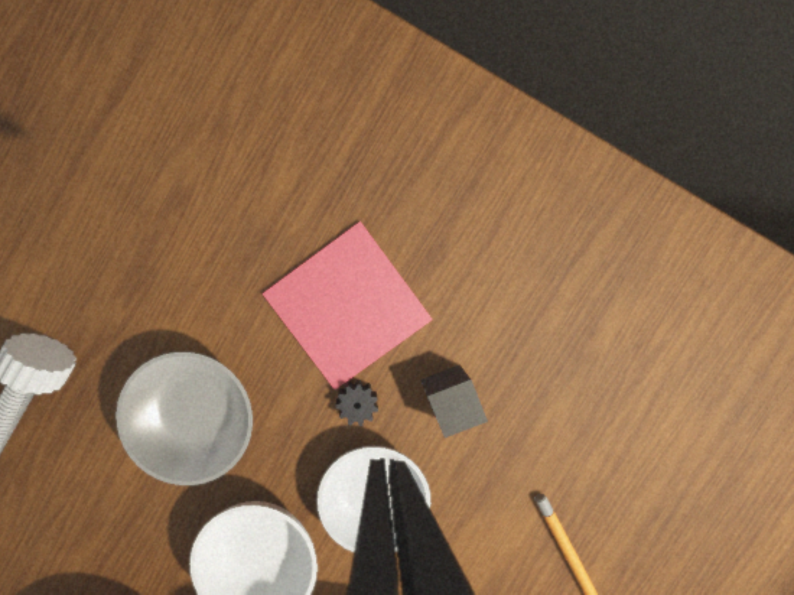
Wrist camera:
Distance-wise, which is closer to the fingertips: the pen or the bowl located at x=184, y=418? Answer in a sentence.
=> That would be the bowl.
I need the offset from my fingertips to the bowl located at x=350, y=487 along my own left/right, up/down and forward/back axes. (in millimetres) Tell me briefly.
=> 13mm left, 148mm down and 234mm forward in the hand's frame.
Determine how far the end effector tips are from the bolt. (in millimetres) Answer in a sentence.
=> It's 304mm.
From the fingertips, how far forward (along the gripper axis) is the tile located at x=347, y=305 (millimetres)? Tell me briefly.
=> Approximately 233mm.
